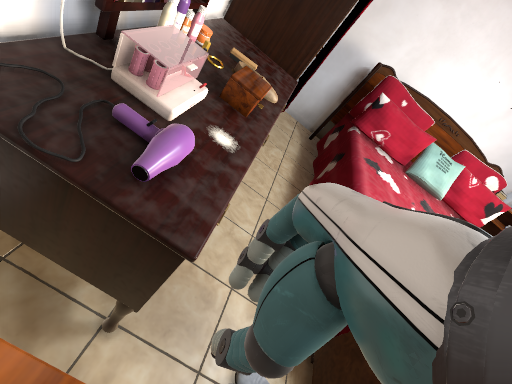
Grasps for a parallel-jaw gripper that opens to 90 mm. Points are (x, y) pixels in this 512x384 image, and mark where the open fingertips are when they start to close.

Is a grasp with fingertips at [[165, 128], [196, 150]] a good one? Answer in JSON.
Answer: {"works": false, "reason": "off_balance"}

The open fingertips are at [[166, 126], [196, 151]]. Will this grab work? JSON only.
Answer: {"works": false, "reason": "off_balance"}

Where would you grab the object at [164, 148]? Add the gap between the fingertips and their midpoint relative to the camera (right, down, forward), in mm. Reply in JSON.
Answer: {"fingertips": [[147, 138], [182, 164]], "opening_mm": 88, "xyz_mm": [-192, -85, 564]}

